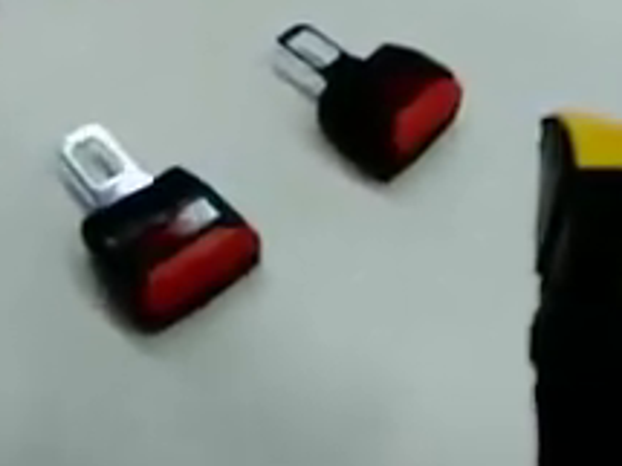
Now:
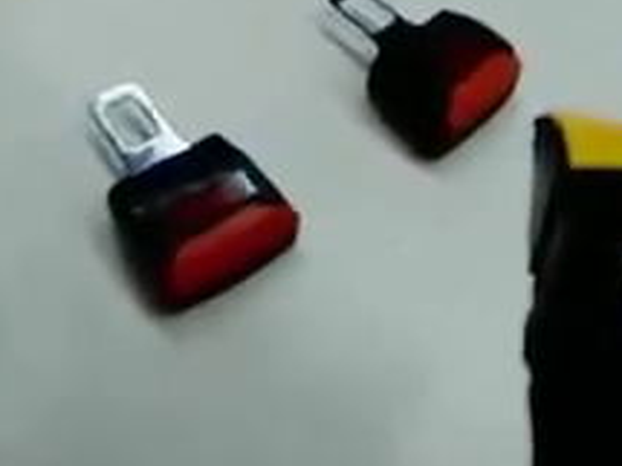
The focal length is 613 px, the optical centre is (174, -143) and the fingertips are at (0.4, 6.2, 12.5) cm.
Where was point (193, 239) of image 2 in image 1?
[163, 263]
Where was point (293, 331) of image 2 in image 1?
[262, 346]
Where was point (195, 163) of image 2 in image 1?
[159, 195]
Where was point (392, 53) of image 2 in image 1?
[338, 86]
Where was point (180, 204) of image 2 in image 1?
[149, 233]
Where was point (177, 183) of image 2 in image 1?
[145, 214]
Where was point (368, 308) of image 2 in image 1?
[332, 320]
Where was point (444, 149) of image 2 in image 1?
[393, 171]
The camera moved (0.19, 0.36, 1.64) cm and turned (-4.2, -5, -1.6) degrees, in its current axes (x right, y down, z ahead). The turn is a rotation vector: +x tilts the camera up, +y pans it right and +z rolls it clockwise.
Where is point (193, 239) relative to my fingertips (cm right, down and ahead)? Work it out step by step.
In image 1: (163, 263)
Lens distortion: too large to triangulate
Depth ≈ 15.3 cm
Right of the camera ≈ 0.5 cm
Down from the camera ≈ 11.1 cm
Offset = (right, down, depth) − fingertips = (0.5, 11.1, 15.3) − (0.4, 6.2, 12.5) = (0.1, 4.9, 2.8) cm
Would the fingertips close on that exact spot? no
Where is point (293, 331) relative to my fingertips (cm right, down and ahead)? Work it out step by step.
In image 1: (262, 346)
Lens distortion: too large to triangulate
Depth ≈ 14.2 cm
Right of the camera ≈ 3.6 cm
Down from the camera ≈ 14.3 cm
Offset = (right, down, depth) − fingertips = (3.6, 14.3, 14.2) − (0.4, 6.2, 12.5) = (3.2, 8.1, 1.7) cm
Would the fingertips close on that exact spot? no
